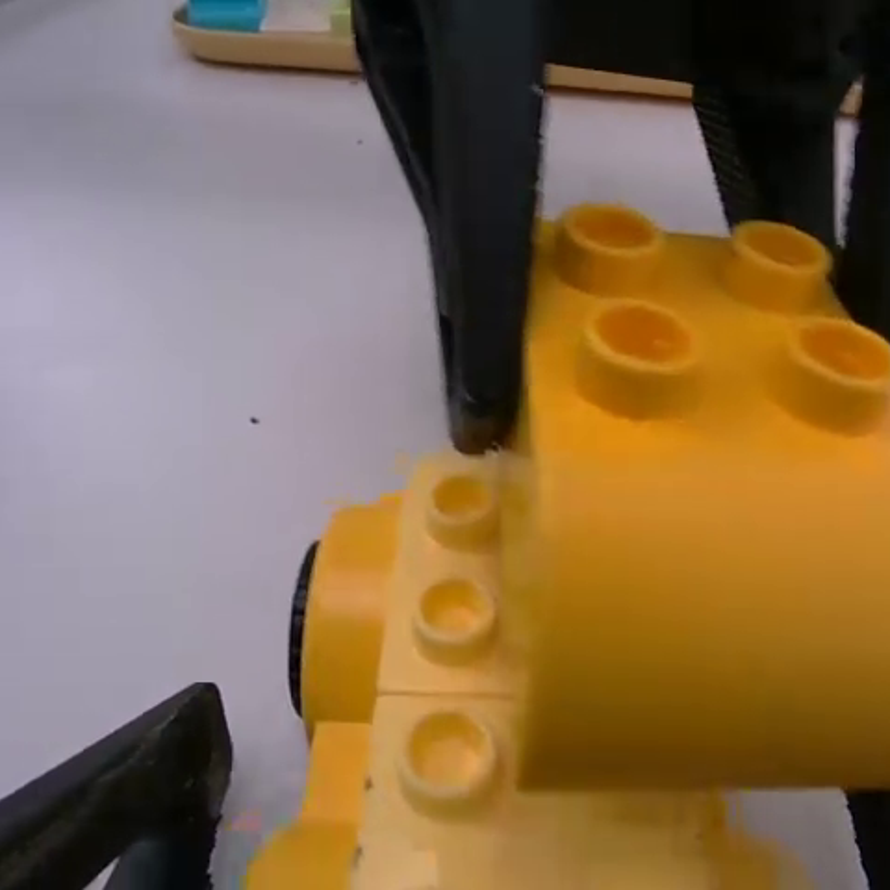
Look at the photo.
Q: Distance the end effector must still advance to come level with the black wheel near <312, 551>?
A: About 1.6cm.
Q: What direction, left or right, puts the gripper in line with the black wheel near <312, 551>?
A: Left.
